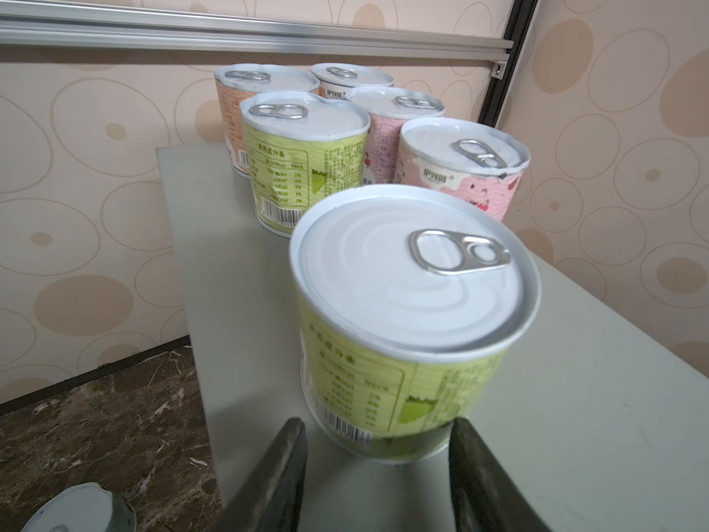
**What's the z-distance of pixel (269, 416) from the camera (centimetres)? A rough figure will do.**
11

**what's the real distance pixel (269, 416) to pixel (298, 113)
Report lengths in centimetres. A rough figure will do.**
15

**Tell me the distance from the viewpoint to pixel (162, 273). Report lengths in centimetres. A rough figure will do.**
50

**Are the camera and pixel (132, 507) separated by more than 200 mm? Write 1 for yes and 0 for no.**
1

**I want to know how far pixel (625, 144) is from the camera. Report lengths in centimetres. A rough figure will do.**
46

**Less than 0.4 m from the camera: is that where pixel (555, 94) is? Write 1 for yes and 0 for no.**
0

